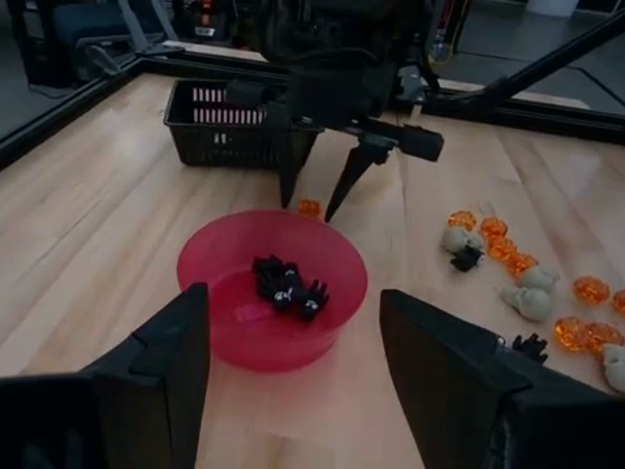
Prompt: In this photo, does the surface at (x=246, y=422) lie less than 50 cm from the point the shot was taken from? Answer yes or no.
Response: yes

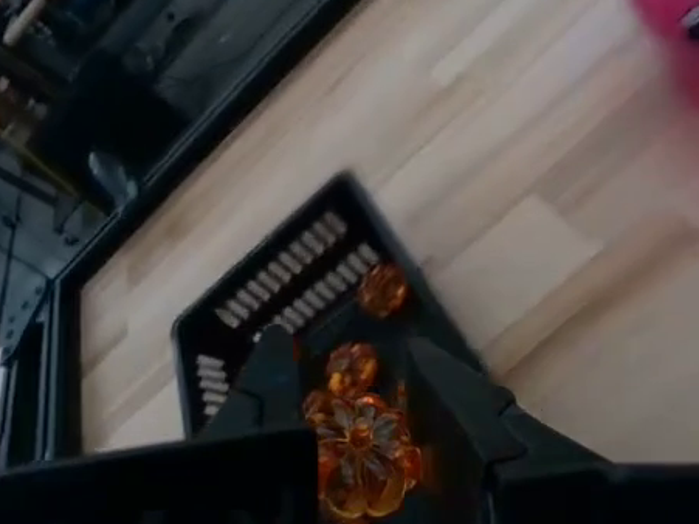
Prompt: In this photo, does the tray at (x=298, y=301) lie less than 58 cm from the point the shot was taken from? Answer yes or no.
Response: yes

